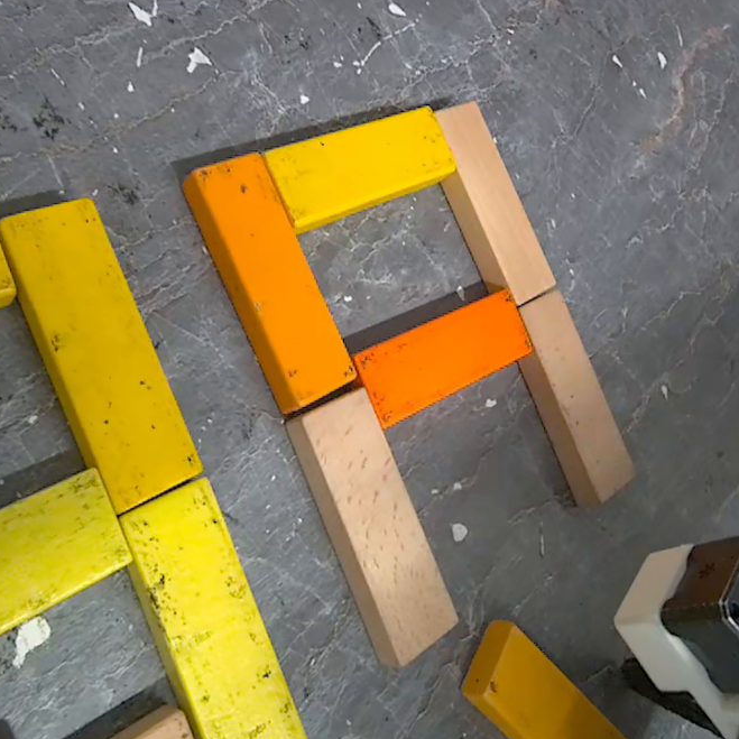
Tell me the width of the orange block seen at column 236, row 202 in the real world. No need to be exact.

The orange block seen at column 236, row 202: about 3 cm.

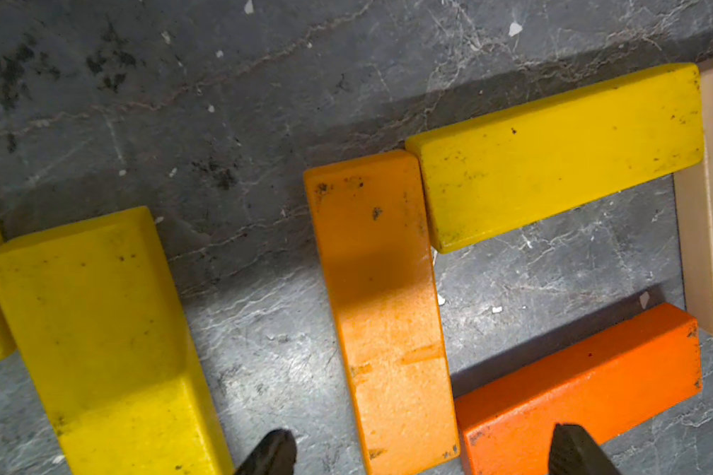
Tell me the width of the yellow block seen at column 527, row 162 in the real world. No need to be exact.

The yellow block seen at column 527, row 162: about 3 cm.

